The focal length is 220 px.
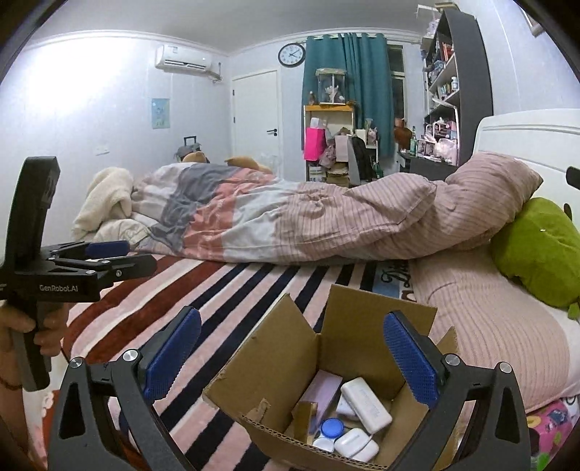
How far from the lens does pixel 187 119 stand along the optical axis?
94.96 inches

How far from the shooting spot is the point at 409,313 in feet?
0.692

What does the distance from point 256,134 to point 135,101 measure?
189.2cm

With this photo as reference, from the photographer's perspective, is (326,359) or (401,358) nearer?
(401,358)

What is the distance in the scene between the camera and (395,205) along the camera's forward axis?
43.6 centimetres

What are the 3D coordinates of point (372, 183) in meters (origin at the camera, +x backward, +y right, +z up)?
(-0.567, 0.230, 0.174)

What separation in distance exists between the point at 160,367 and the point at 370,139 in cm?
275.1

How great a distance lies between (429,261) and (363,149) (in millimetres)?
1777

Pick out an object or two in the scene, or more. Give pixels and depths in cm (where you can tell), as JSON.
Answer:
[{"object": "white rectangular case", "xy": [366, 404], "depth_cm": 21.7}, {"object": "pink pillow", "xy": [500, 322]}, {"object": "white earbud-type case", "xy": [353, 444]}, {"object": "blue-lidded round case", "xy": [332, 428], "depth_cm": 21.1}, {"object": "green plush", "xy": [540, 250]}, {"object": "lilac box", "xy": [321, 393], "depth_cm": 25.4}]

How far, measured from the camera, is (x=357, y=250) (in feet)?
1.795

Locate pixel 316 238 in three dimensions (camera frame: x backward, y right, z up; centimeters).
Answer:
(-53.3, 6.5, 2.0)

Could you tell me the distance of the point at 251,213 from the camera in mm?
637

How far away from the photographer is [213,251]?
2.075 feet

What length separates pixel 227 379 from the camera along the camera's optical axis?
0.155m

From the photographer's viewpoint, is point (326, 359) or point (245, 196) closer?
point (326, 359)

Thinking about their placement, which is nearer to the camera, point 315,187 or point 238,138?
point 315,187

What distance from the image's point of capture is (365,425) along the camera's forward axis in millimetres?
196

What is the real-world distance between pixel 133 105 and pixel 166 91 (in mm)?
518
